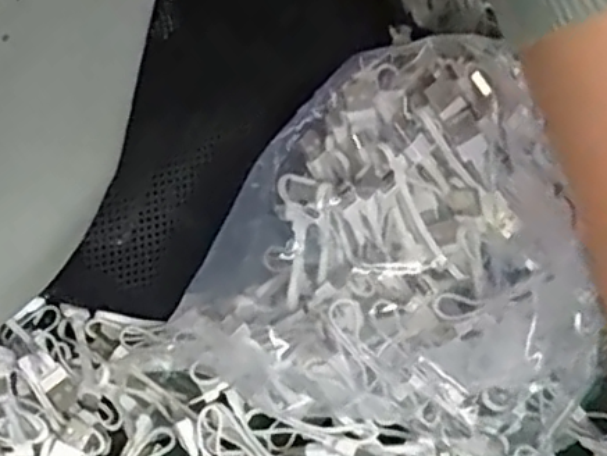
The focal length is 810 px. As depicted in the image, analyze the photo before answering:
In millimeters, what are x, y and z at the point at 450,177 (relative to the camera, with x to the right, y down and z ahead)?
(70, -24, 394)

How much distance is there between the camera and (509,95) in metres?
0.378

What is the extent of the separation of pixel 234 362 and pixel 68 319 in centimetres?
9.5

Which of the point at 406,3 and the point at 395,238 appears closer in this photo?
the point at 395,238

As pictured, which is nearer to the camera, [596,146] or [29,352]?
[596,146]

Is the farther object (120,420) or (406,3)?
(406,3)

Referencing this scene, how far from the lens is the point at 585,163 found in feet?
1.040

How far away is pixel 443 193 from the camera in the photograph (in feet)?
1.299

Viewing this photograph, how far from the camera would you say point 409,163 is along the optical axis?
38.7 cm

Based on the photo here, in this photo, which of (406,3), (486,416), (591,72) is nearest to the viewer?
(591,72)

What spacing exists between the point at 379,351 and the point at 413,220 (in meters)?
0.065

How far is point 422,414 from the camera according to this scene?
388 millimetres

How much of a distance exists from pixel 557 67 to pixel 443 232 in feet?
0.367

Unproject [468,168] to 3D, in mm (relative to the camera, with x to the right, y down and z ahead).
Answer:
(79, -28, 392)

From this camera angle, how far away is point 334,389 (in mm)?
389

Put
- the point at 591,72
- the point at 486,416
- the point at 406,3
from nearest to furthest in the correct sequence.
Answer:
1. the point at 591,72
2. the point at 486,416
3. the point at 406,3

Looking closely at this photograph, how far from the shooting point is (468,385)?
38.7cm

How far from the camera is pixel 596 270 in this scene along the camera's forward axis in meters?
0.331

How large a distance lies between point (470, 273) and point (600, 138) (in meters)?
0.106

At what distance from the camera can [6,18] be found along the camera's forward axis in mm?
267

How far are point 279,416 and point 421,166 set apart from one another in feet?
0.455

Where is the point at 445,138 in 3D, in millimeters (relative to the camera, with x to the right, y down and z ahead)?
(67, -42, 389)

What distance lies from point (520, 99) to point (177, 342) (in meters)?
0.204
